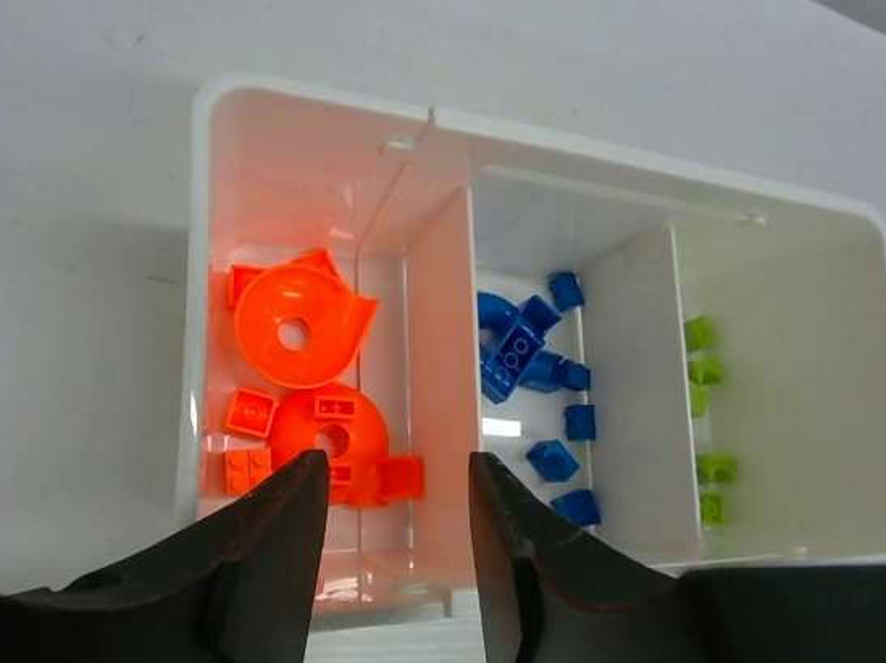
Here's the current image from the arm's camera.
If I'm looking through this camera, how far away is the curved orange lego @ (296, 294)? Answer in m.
The distance from the camera to the curved orange lego @ (296, 294) is 0.235 metres.
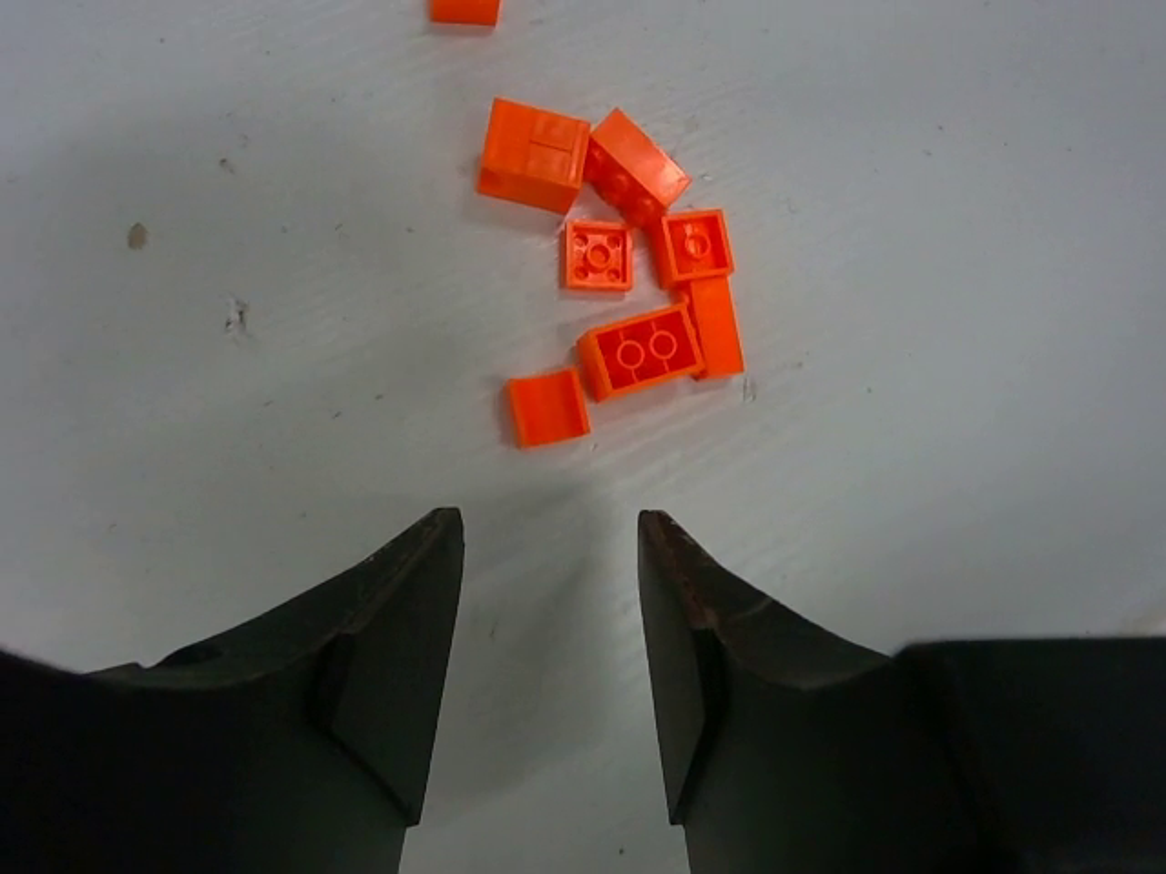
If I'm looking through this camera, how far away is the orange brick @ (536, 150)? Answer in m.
The distance from the camera to the orange brick @ (536, 150) is 0.155 metres.
